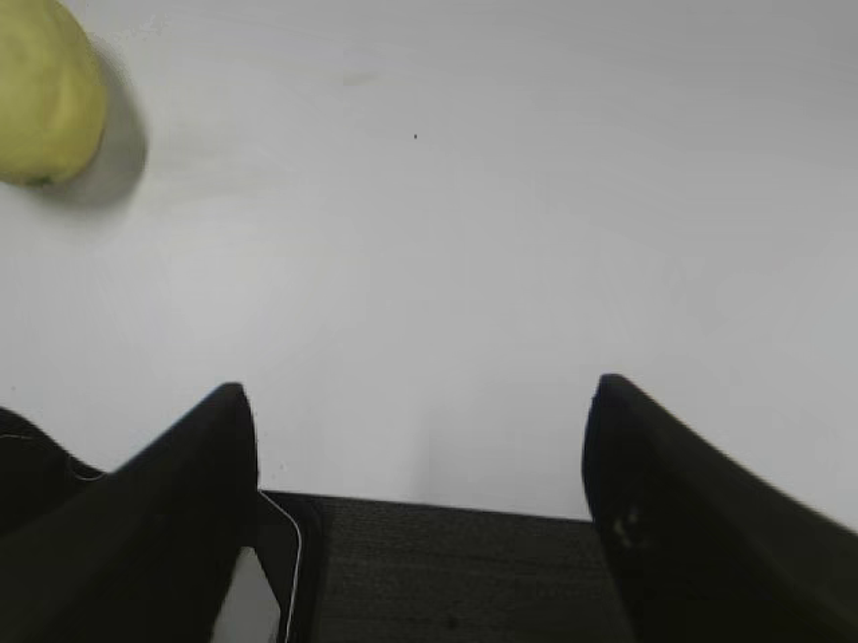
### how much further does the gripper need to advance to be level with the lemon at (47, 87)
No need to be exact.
17 cm

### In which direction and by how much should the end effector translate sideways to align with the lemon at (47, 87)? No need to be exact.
Left by 14 cm

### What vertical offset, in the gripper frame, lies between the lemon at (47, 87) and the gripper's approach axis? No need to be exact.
Up by 4 cm

